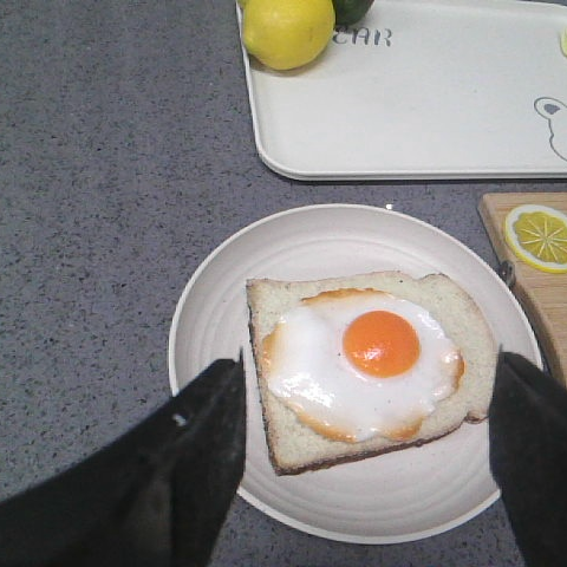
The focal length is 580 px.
Along the image's vertical axis, the fried egg is displaced from the round white plate seen at [408, 495] in this direction: up.
In the frame, the round white plate seen at [408, 495] relative to the bread is on the right.
Sliding the bread over to the fried egg would move it in the image in this vertical direction: up.
